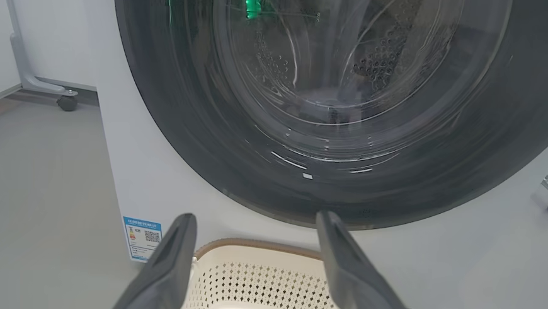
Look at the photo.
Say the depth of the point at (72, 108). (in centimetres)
Approx. 106.9 cm.

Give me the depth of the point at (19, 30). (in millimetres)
Approx. 955 mm.

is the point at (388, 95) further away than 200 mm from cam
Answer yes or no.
Yes.

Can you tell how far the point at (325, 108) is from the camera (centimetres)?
Approx. 39.9 cm.

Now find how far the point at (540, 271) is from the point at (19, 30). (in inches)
Approx. 64.0 in.

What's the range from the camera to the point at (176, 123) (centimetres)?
Approx. 36.6 cm.

